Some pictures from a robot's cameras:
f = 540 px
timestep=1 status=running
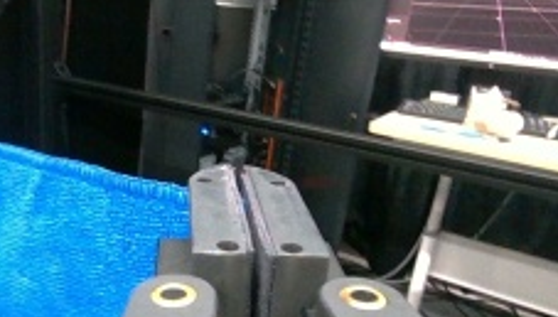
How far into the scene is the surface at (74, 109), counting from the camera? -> about 1.49 m
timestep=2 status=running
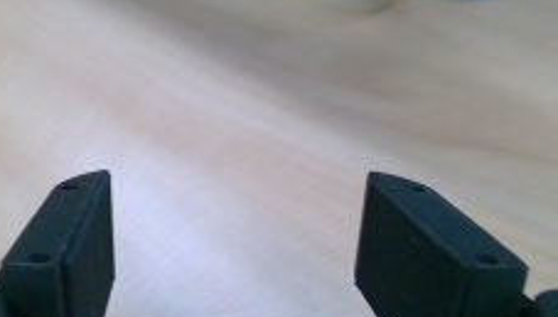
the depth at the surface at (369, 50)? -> about 0.24 m
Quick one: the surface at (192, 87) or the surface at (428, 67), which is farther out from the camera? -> the surface at (428, 67)
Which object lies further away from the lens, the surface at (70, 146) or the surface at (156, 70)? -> the surface at (156, 70)
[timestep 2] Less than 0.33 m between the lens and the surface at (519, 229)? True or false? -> true
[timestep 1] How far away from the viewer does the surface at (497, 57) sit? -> about 1.46 m
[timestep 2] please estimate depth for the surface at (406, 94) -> about 0.22 m
